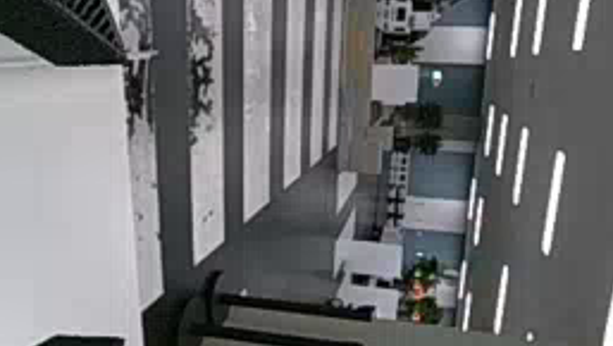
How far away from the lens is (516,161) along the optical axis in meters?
9.10

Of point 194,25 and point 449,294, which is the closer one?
point 194,25

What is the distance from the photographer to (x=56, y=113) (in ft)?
1.61

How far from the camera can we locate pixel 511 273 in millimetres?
8257

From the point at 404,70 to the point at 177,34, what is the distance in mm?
6898

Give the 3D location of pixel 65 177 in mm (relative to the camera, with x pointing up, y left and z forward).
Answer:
(-5, 236, 508)

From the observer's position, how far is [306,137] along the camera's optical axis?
4.85 meters

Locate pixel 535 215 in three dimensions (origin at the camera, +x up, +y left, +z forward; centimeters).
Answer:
(-59.2, -314.2, 703.4)

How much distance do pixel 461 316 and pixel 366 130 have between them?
612.3cm

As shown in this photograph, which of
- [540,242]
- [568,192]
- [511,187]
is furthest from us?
[511,187]

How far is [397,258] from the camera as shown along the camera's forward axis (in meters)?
7.66

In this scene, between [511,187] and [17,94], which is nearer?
[17,94]

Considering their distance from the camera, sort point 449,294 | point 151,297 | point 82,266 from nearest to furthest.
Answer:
point 82,266 → point 151,297 → point 449,294

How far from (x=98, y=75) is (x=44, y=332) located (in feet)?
0.88

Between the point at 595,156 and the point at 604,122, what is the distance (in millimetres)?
335

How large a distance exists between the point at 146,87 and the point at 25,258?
5.577ft

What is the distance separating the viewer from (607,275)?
13.937ft

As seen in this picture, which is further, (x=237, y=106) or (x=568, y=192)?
(x=568, y=192)

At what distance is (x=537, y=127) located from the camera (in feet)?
24.72

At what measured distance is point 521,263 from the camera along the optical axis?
757.8 centimetres

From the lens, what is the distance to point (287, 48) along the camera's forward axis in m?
4.02

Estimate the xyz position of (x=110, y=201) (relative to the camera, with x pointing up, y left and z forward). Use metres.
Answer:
(-0.033, 0.221, 0.586)

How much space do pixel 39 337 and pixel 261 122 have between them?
10.050 ft
